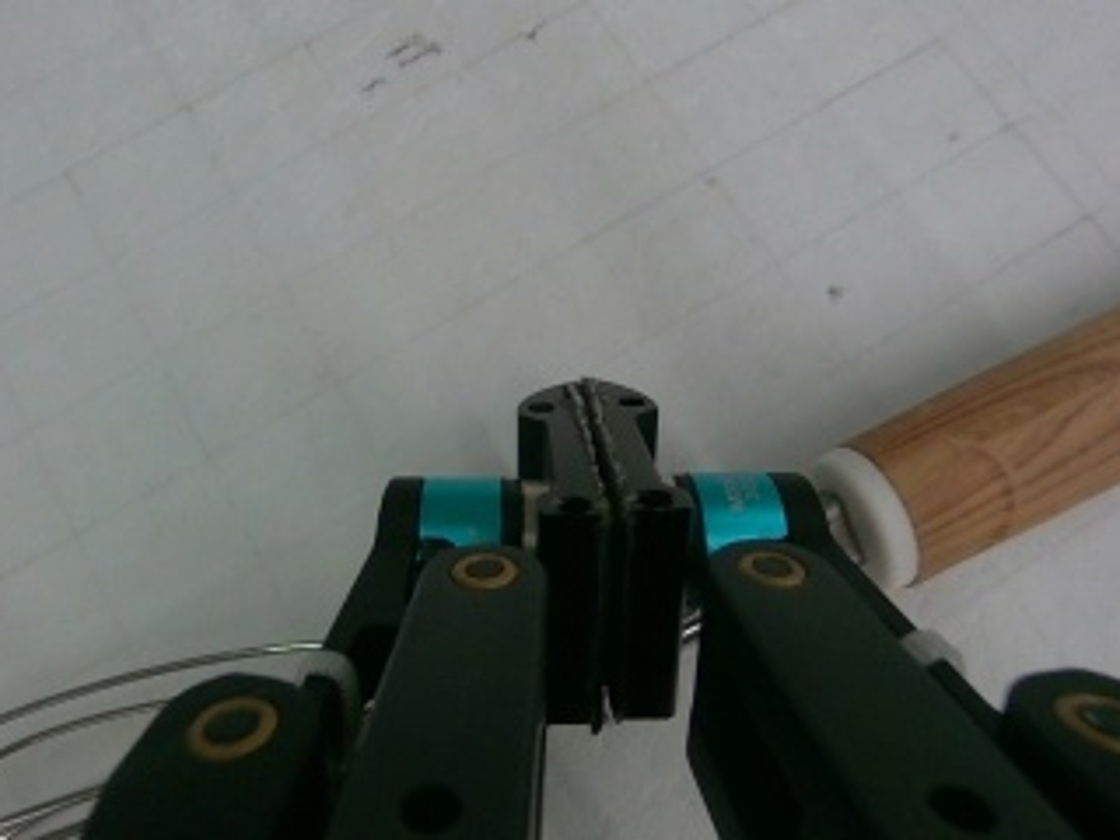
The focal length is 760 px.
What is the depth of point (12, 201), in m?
0.129
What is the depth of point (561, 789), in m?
0.105
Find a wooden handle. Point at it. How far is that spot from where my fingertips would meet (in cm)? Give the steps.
Where the fingertips would meet: pixel (559, 463), depth ≈ 11.2 cm
Wooden handle: pixel (1055, 421), depth ≈ 10.5 cm
Forward = object depth - fingertip depth = 10.5 - 11.2 = -0.7 cm
Right of the fingertips ≈ 6.9 cm
Down from the fingertips ≈ -0.6 cm
Straight-line distance = √(forward² + right² + down²) = √((-0.7)² + 6.9² + (-0.6)²) = 7.0 cm
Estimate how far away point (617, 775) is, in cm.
10.5
